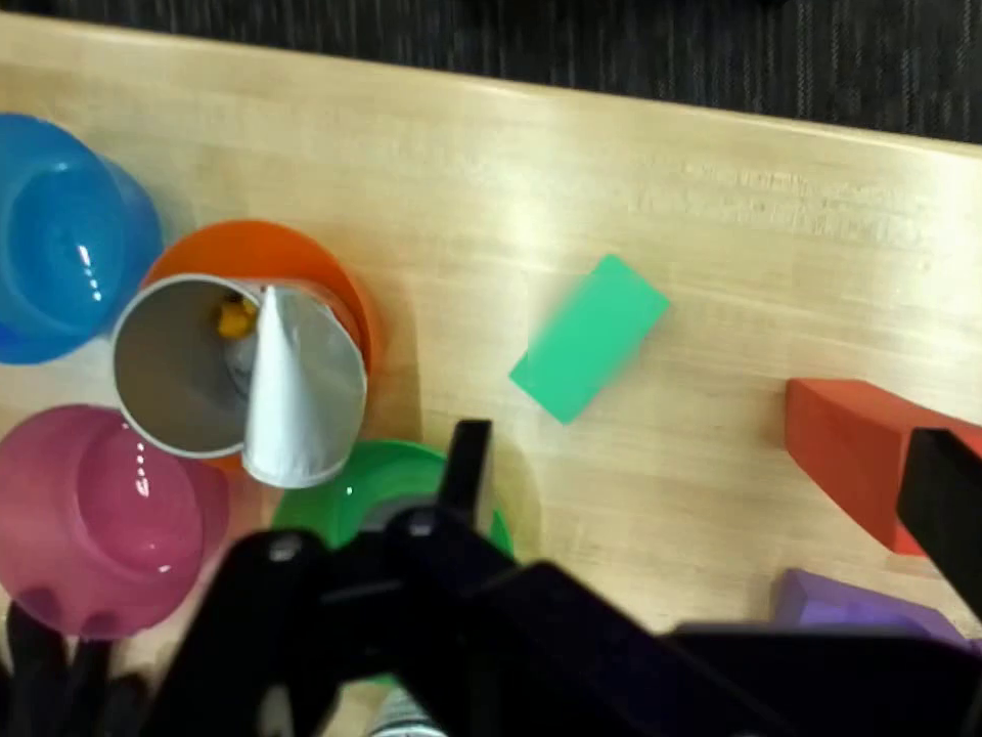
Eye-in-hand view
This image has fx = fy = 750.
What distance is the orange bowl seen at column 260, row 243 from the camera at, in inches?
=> 13.7 in
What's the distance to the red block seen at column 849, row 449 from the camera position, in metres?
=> 0.270 m
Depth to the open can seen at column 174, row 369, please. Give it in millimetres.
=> 345 mm
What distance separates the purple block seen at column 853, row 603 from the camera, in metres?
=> 0.348 m
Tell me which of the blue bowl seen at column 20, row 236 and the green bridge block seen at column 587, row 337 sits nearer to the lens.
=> The green bridge block
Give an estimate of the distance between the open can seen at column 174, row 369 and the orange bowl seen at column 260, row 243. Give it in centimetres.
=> 7.0 cm
